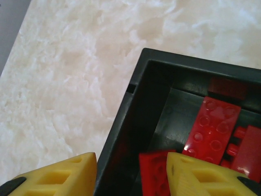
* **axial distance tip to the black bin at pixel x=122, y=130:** 3.5 cm
